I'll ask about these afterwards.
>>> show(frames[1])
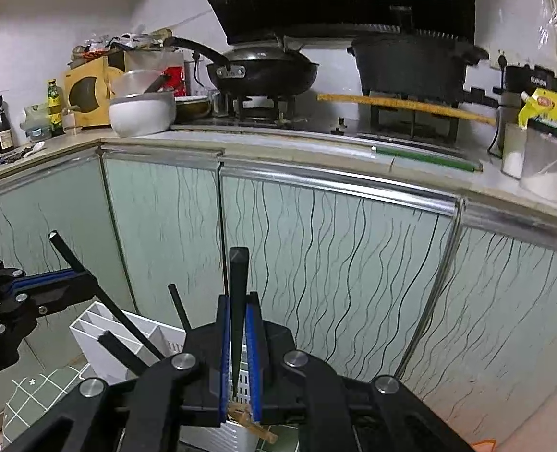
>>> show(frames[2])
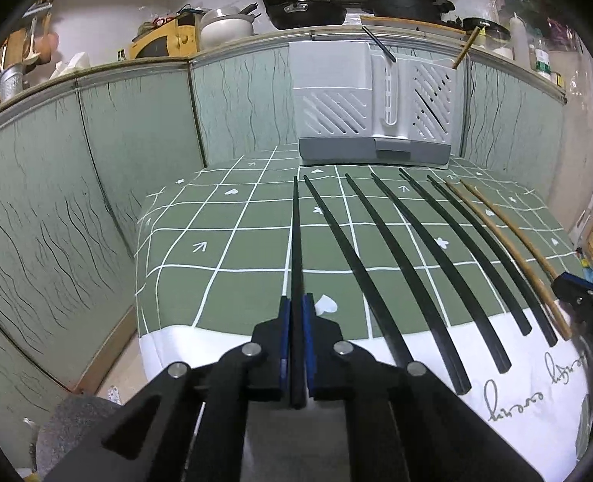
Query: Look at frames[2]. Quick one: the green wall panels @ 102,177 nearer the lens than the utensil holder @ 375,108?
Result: No.
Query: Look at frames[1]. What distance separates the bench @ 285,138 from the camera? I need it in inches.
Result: It's 21.9 inches away.
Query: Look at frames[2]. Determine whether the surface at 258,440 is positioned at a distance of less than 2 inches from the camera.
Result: No.
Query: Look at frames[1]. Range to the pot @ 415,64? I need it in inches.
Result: 20.0 inches or so.
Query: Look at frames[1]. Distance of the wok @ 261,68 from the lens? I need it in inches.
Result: Close to 25.6 inches.
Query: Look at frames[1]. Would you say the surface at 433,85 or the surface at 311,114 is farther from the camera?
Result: I'd go with the surface at 311,114.
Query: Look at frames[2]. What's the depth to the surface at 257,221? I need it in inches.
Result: Estimated at 7.9 inches.
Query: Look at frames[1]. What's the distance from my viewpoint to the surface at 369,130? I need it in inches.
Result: The camera is 24.8 inches from the surface at 369,130.
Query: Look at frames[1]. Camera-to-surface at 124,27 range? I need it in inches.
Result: 44.9 inches.
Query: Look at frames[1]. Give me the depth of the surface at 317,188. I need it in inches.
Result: It's roughly 19.3 inches from the lens.
